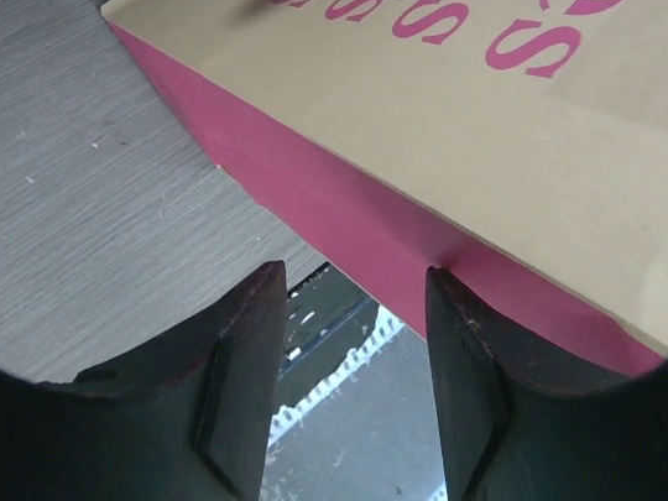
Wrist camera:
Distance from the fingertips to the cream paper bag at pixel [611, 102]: 8 cm.
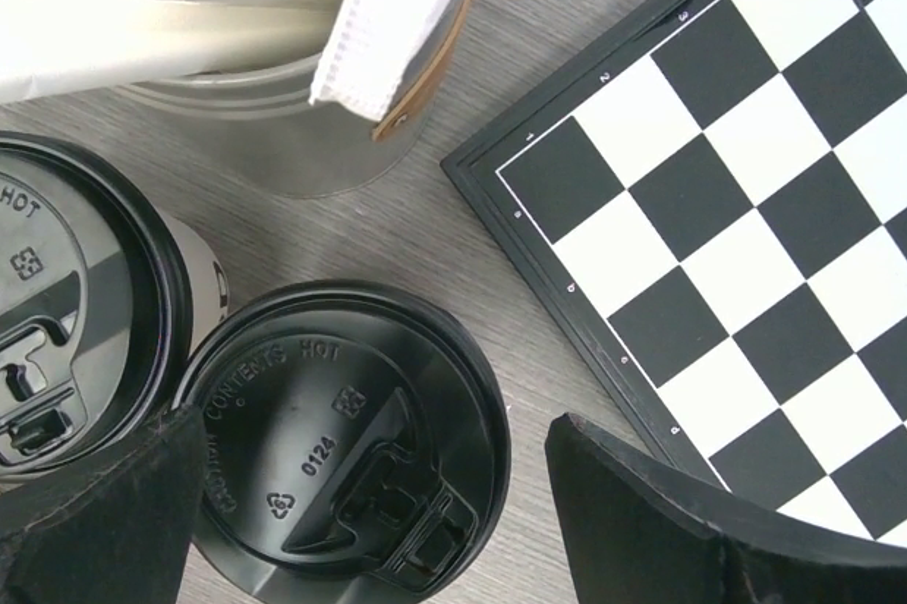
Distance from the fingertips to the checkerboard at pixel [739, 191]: 19 cm.
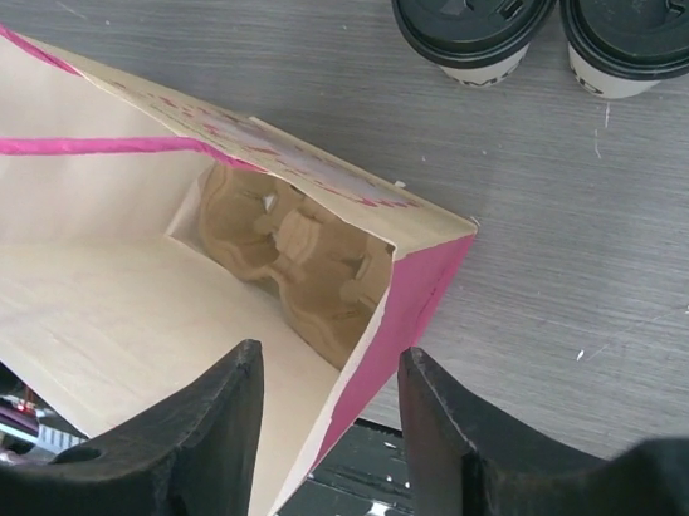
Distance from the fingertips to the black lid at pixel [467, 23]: 22 cm.
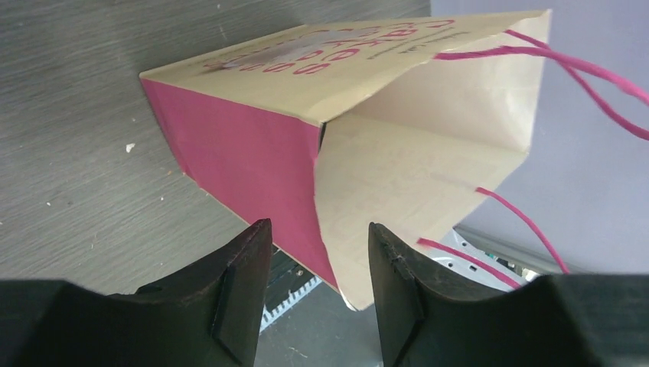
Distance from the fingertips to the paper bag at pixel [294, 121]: 5 cm.
